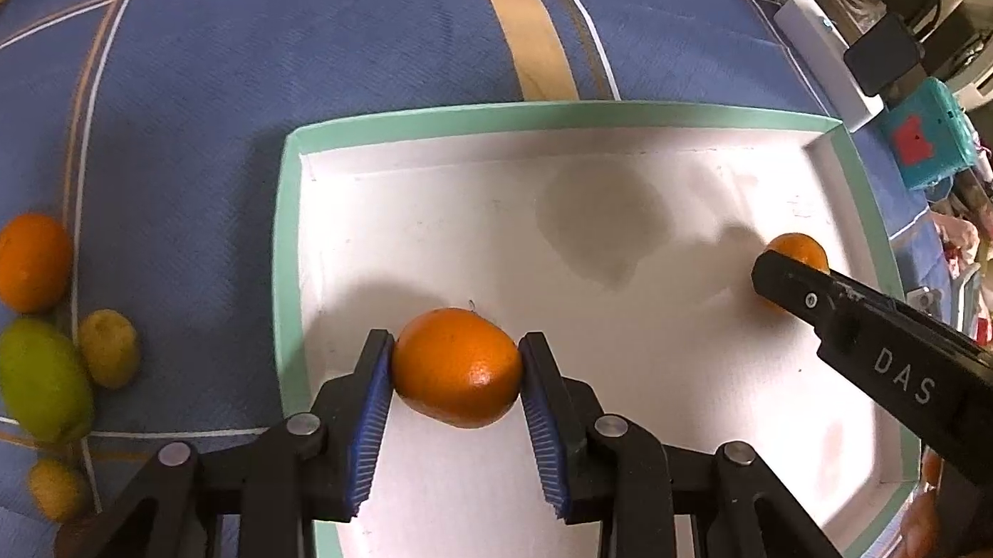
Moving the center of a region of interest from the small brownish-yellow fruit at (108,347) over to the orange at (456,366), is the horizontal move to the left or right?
Right.
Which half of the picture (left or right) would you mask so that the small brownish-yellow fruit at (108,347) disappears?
Left.
